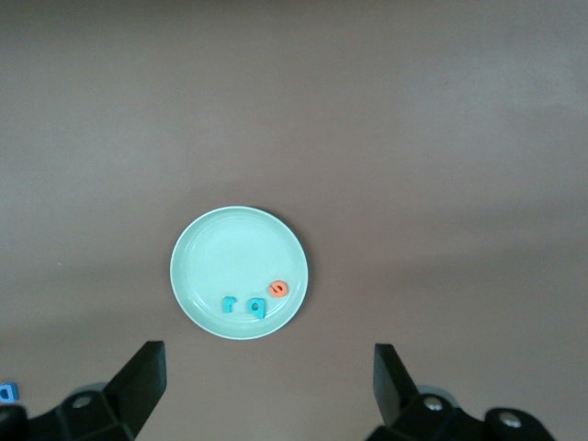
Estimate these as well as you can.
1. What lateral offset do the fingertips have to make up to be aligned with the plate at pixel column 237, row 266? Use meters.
0.073 m left, more or less.
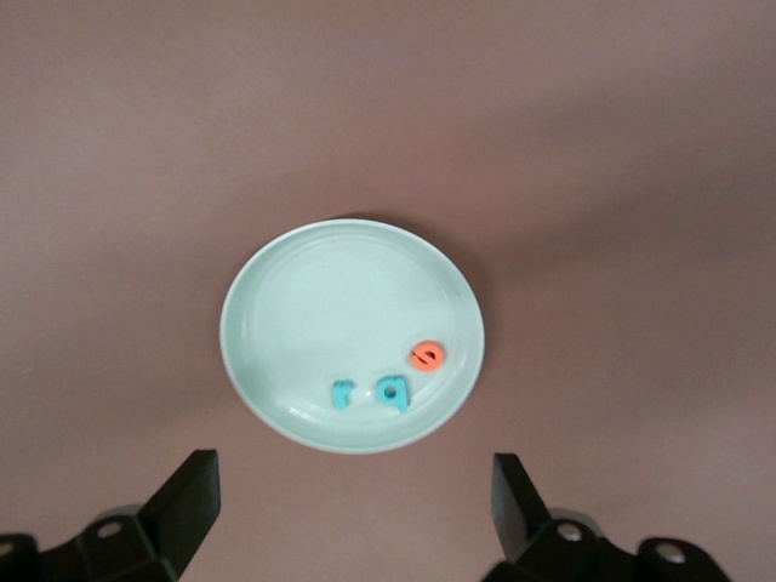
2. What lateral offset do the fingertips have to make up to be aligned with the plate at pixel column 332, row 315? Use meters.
0.033 m left, more or less.
